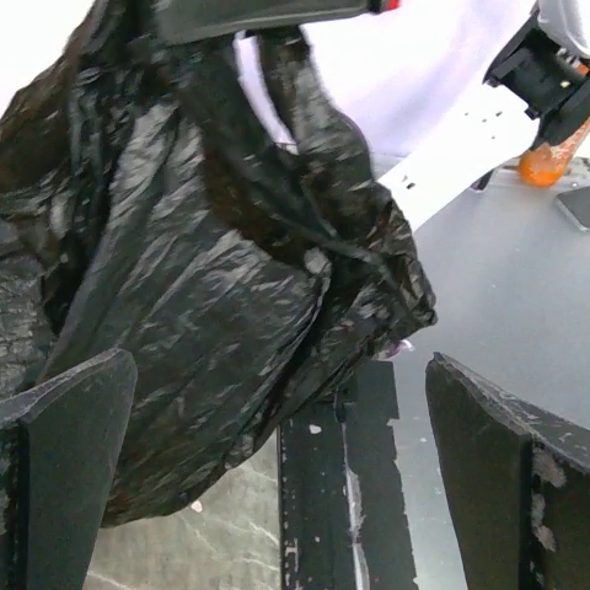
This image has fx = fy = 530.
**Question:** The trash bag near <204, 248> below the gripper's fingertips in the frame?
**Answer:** No.

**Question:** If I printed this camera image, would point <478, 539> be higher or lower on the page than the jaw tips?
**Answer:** Point <478, 539> is lower in the camera image.

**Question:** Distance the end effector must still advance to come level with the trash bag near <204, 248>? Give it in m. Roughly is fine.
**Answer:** Along the tool axis, the trash bag near <204, 248> sits beyond the tool tip by 0.08 m.

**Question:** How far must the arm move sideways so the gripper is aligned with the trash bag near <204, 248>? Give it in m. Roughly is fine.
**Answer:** The left/right displacement of the trash bag near <204, 248> relative to the tool tip is 0.04 m left.

